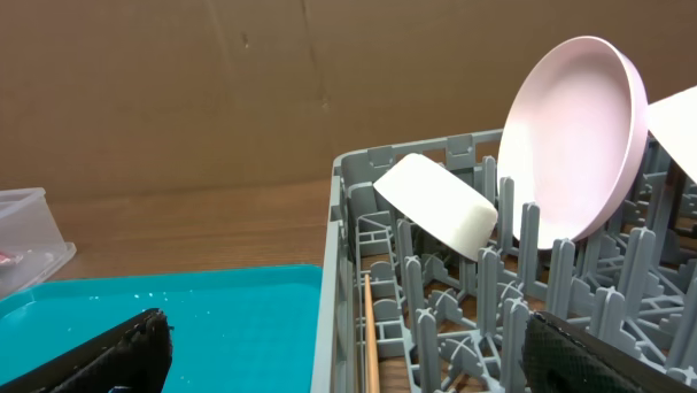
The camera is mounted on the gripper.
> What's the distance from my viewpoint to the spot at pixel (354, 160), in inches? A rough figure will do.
18
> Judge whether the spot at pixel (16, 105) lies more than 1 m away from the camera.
no
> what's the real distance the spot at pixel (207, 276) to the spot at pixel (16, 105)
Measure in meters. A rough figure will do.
0.58
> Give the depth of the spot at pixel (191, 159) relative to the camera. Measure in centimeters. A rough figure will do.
68
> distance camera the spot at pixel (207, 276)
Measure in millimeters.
425
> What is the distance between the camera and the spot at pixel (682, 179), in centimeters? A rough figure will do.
29
